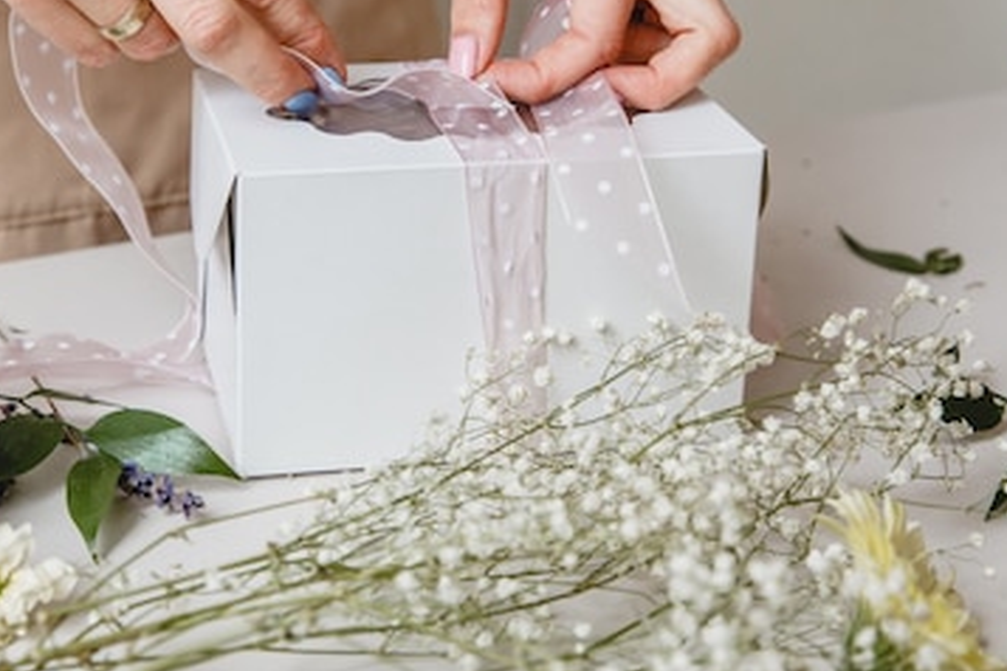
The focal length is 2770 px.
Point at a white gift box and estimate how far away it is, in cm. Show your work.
Pixel: (407, 274)
Endpoints: (204, 308), (757, 207)
Apparent size = √((757 - 204)² + (308 - 207)²) = 562 px
Actual size ≈ 19.6 cm
Depth = focal length · actual size / apparent size = 2770 · 19.6 / 562 = 96.6 cm
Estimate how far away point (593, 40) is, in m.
1.037
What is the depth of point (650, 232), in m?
0.962
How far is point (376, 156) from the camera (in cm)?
95.3
